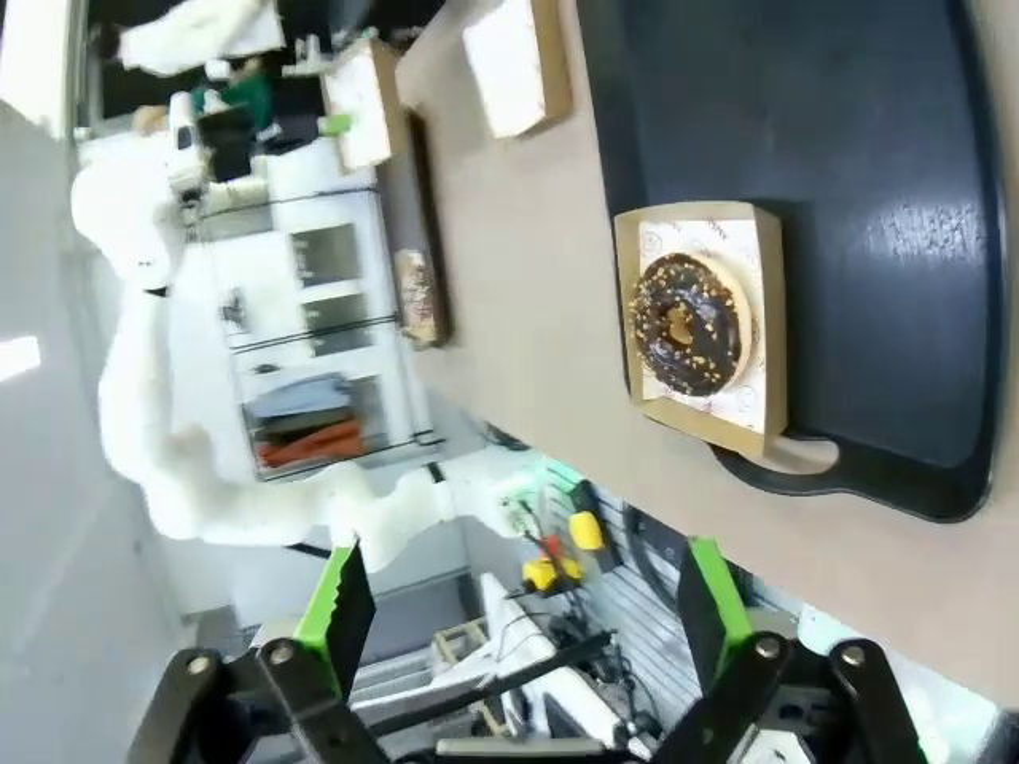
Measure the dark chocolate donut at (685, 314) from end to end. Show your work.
Actual size ~ 8.9 cm
Edge pixels: (671, 256), (703, 395)
Size in the image = sqrt((703 - 671)**2 + (395 - 256)**2) = 143 px
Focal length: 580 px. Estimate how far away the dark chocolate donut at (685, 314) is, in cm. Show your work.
Depth = focal length * actual size / size in the image = 580 * 8.9 / 143 = 36.1 cm
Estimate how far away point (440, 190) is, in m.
0.795
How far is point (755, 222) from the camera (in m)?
0.277
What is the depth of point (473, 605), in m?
4.695
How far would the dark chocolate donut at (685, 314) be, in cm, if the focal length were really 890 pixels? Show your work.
Depth = focal length * actual size / size in the image = 890 * 8.9 / 143 = 55.4 cm
